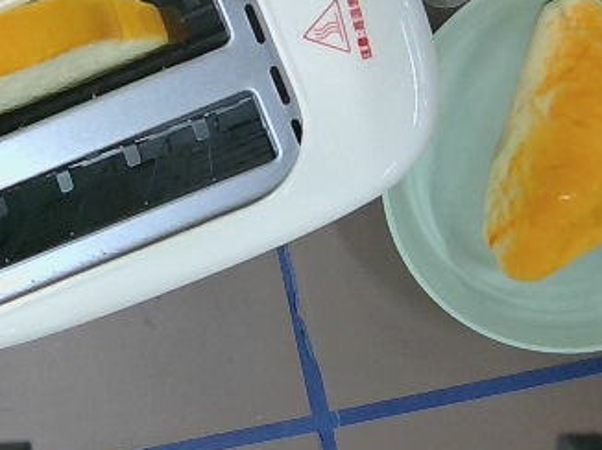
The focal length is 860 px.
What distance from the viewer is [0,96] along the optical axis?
0.23 m

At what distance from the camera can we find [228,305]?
1.535 feet

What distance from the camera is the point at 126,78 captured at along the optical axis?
0.28 meters

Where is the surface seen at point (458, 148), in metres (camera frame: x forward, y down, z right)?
(0.449, -0.040, 0.081)

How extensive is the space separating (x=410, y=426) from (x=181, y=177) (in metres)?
0.26

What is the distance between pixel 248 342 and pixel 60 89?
9.07 inches

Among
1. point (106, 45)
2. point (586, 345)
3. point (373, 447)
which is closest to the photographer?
point (106, 45)

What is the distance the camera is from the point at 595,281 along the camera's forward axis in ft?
1.55

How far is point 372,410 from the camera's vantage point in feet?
1.61

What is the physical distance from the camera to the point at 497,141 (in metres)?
0.45

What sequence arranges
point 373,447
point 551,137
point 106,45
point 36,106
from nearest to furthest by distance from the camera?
point 106,45, point 36,106, point 551,137, point 373,447

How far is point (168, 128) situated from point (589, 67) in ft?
0.70

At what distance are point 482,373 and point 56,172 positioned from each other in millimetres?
286

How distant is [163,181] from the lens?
0.30 m

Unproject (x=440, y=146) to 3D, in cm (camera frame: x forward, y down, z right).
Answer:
(44.7, -4.1, 7.1)

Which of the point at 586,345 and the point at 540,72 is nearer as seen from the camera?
the point at 540,72

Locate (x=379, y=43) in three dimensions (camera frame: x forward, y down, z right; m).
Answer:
(0.273, -0.058, 0.025)

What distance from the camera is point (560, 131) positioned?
0.41m

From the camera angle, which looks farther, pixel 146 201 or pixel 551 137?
pixel 551 137

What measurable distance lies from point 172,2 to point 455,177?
22.3 centimetres

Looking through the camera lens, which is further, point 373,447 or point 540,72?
point 373,447

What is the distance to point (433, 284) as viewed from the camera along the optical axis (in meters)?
0.45

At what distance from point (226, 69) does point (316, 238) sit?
0.20 m
